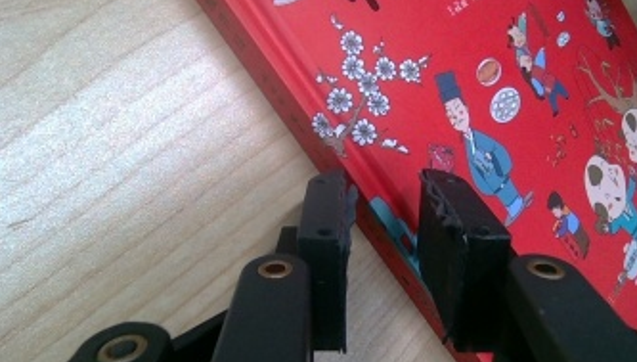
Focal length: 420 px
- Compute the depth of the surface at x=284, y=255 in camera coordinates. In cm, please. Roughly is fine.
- 7cm
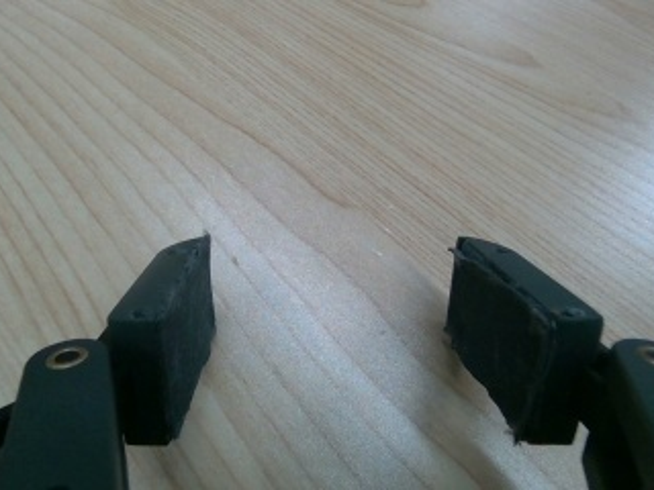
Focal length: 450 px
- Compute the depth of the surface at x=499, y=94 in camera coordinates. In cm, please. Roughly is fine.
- 15cm
